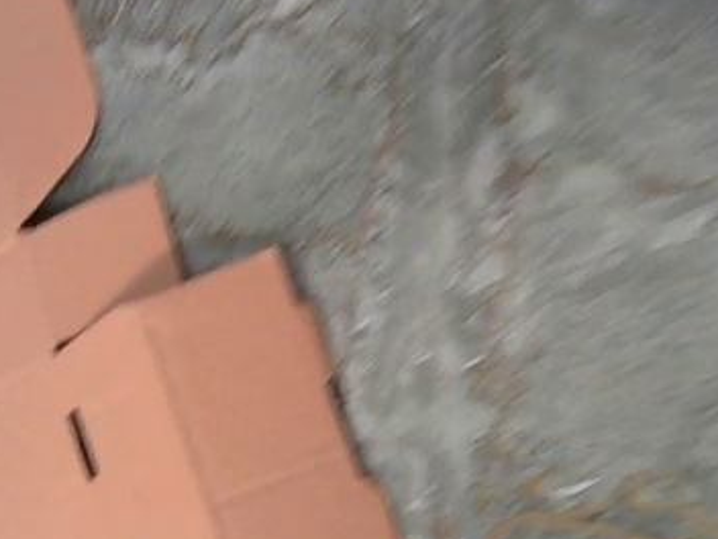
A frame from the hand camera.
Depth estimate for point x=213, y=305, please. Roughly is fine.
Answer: 20 centimeters
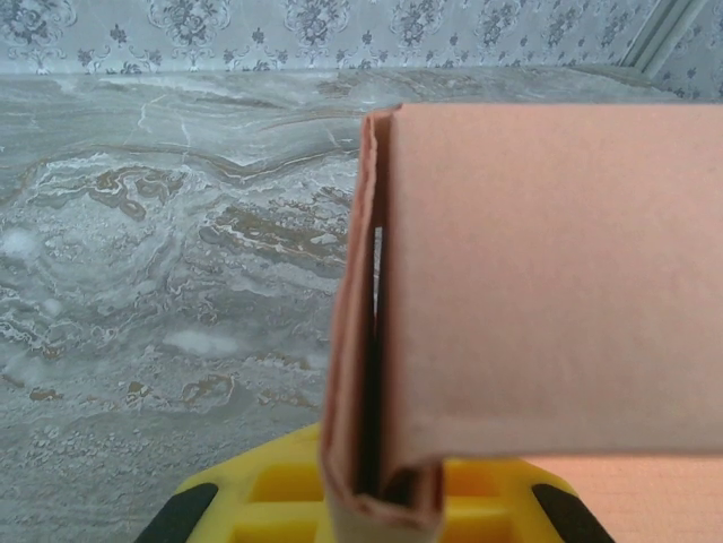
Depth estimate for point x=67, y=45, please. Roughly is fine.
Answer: 34 centimeters
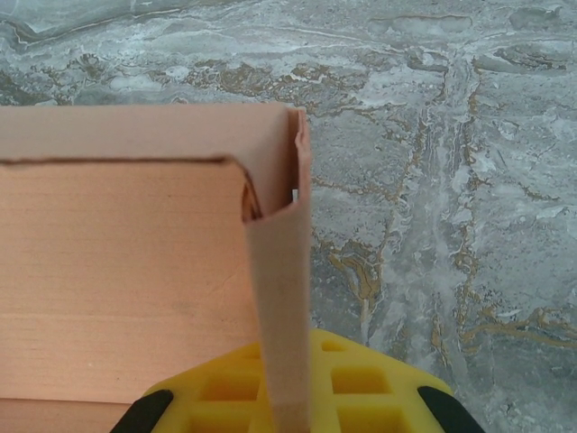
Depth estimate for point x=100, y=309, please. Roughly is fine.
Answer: 10 centimeters
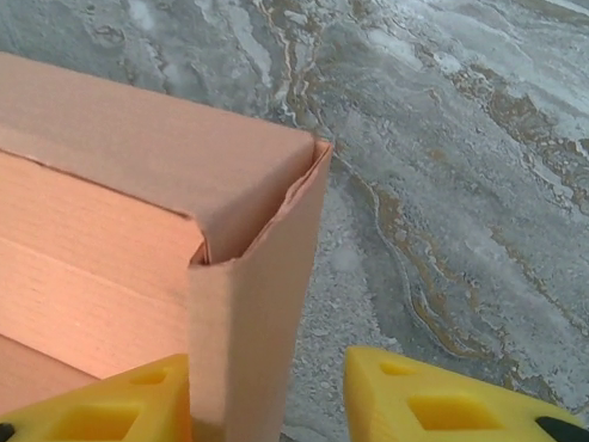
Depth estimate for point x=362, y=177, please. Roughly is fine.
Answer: 23 centimeters
